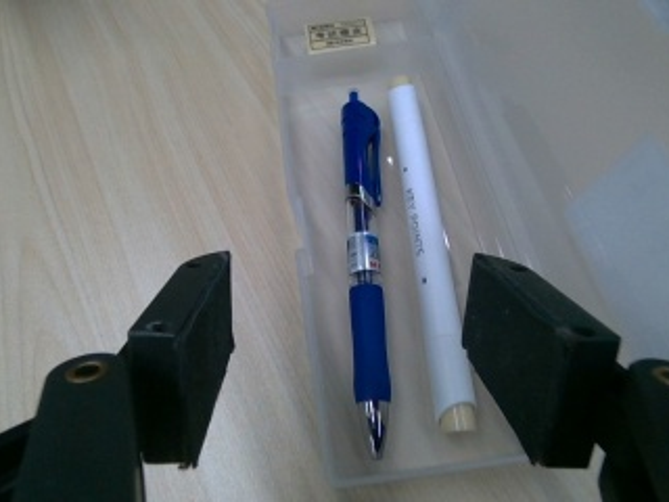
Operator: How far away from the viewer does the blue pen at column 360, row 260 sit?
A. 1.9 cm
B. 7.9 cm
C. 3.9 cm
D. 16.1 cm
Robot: D
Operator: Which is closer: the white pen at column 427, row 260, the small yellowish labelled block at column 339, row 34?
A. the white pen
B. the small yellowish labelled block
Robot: A
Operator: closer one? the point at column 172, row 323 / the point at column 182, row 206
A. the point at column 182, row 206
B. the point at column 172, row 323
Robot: B
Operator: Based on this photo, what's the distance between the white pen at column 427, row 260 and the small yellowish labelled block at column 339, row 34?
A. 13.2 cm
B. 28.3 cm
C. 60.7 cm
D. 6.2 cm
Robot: A
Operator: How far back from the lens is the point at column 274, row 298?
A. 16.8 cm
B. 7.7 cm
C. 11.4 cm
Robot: A
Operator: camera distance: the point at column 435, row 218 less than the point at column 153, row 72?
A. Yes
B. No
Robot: A
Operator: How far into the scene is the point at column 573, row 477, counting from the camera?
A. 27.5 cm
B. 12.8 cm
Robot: B
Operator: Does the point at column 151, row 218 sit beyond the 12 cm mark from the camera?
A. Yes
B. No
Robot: A
